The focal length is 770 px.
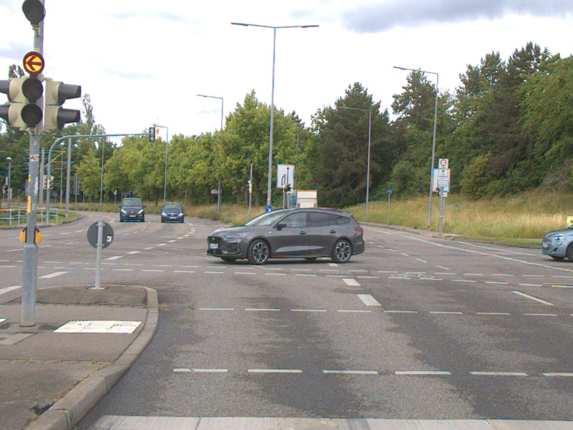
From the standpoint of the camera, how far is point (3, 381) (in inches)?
236

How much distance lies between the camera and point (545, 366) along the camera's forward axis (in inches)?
292

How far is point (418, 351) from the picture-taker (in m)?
8.26

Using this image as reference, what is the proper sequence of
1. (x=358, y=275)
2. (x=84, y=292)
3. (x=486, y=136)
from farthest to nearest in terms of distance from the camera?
(x=486, y=136), (x=358, y=275), (x=84, y=292)

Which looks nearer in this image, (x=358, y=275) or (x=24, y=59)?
(x=24, y=59)

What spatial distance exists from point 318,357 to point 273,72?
3720cm

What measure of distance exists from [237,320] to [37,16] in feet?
14.2

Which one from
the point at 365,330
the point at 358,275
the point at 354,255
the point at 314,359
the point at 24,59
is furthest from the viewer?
the point at 354,255

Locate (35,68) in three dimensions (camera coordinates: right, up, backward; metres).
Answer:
(-2.87, 1.60, -8.85)

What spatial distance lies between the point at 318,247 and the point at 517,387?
1450 cm

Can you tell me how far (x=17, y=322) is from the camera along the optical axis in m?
9.55

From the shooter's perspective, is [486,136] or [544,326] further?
[486,136]

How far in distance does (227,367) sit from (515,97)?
67.6 m

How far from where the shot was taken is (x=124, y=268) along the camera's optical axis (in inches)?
721

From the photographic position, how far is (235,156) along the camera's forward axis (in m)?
62.5

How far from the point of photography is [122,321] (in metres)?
9.77

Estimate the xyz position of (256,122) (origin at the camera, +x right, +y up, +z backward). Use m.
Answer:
(-2.48, 7.21, -62.96)

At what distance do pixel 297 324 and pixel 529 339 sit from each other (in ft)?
9.50

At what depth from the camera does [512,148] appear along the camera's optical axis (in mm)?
70481

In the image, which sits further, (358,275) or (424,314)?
(358,275)

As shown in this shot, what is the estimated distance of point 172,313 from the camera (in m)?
10.8

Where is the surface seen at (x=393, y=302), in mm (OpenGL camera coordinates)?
(1722, -1349, -12370)

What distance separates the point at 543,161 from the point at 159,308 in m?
64.2
